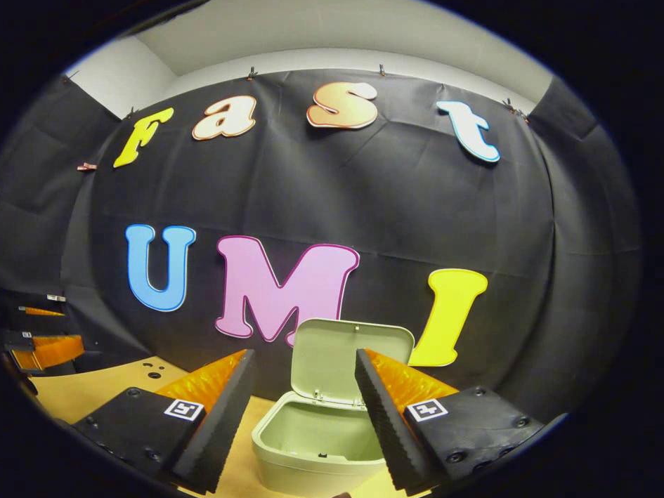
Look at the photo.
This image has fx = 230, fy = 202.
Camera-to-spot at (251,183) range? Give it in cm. 51.7 centimetres
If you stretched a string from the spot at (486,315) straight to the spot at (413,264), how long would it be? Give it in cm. 26.2 centimetres
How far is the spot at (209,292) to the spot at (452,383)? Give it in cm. 73.9 centimetres
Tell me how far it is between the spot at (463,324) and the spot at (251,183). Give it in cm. 65.5 centimetres
